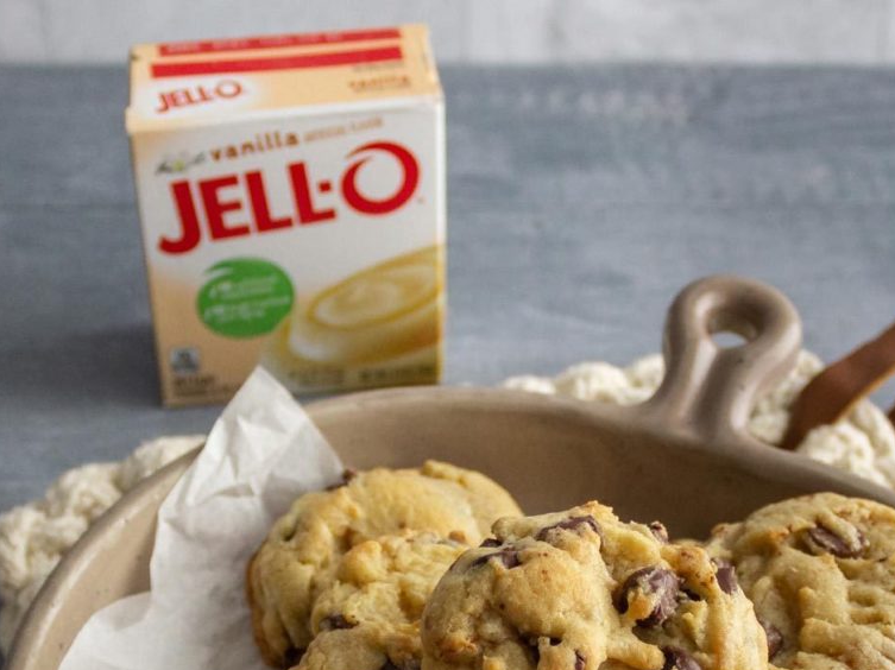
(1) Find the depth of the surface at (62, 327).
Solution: 30.5 inches
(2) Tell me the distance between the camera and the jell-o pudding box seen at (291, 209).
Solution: 27.2 inches
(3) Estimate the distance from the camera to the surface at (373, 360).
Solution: 29.0 inches
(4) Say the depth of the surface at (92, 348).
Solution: 30.2 inches
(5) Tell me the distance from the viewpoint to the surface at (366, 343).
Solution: 28.8 inches
